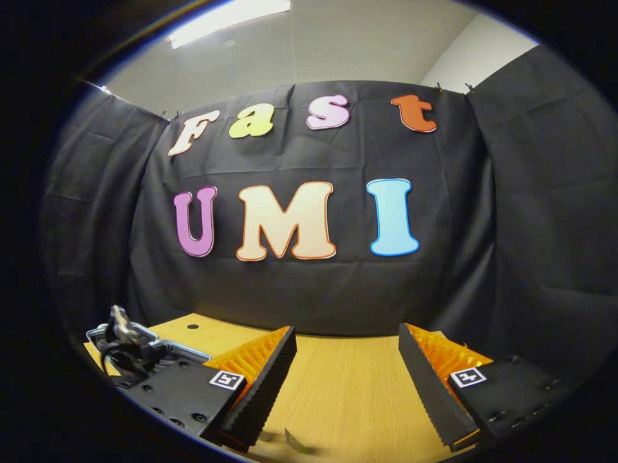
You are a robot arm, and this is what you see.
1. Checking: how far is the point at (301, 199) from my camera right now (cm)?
About 73.7cm.
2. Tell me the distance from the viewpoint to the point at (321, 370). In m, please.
Approximately 0.449m.
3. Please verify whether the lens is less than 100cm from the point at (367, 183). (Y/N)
Y.
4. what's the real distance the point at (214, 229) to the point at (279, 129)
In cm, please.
About 54.0cm apart.
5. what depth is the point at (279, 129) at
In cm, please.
I'd say 78.2cm.
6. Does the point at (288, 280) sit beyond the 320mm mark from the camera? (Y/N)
Y.
